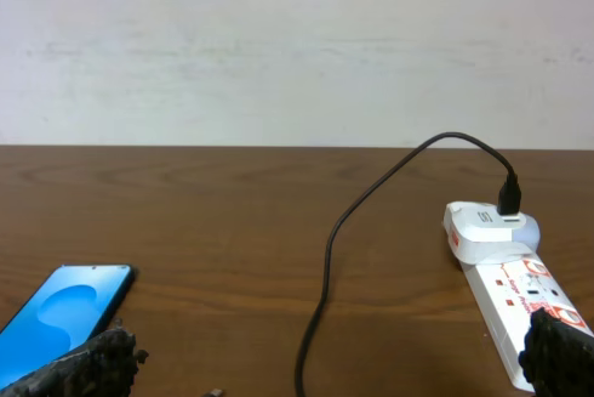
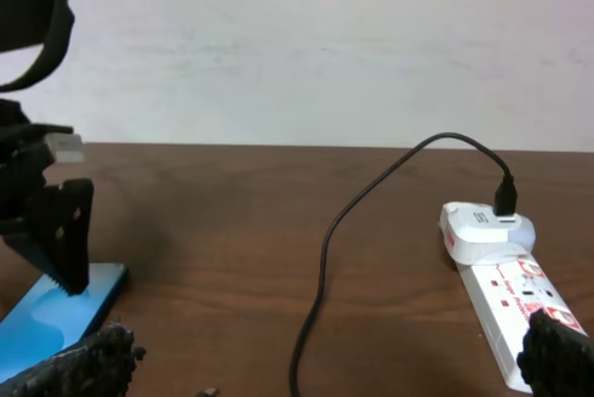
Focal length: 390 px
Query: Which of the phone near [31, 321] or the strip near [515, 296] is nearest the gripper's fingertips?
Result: the strip
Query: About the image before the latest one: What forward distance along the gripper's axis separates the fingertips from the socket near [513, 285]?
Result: 18.1 cm in the pointing direction.
